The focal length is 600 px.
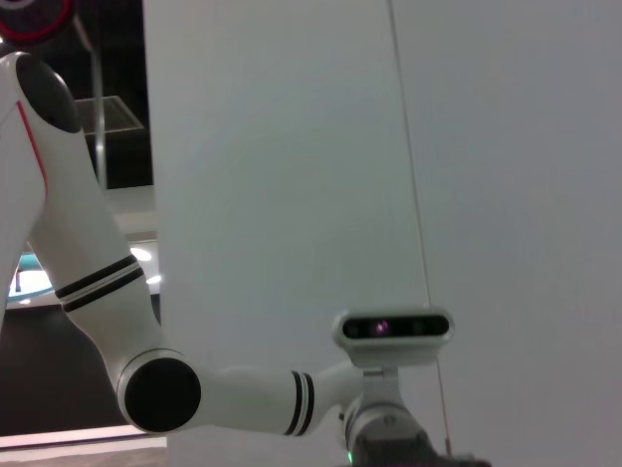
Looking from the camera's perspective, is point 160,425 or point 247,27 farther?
point 247,27

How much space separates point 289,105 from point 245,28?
0.149m

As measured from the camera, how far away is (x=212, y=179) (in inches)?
35.50

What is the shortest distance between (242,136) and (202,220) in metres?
0.141

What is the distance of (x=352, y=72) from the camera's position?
922mm

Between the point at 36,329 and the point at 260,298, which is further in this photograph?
the point at 36,329

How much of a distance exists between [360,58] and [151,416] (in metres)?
0.636

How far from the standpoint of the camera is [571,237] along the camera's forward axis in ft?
2.761

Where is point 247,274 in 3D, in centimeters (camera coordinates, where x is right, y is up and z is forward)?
(-9.2, -5.9, 86.5)

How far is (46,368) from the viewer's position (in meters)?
2.565

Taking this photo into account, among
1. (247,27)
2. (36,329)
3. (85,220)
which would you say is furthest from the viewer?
(36,329)

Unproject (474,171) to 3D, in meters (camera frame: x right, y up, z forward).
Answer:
(0.236, 0.089, 0.872)

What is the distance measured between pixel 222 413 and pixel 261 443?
0.312m

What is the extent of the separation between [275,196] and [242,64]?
221 millimetres

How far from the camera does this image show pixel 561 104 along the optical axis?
34.83 inches

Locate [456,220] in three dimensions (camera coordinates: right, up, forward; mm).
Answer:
(207, 18, 858)

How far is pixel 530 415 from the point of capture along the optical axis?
798 mm

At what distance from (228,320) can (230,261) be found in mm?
84

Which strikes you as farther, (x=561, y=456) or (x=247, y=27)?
(x=247, y=27)

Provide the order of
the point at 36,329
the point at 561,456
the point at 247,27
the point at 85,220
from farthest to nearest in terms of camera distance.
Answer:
the point at 36,329 > the point at 247,27 > the point at 561,456 > the point at 85,220

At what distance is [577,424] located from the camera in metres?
0.792

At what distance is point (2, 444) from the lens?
7.983 ft

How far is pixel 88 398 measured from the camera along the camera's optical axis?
2516 mm
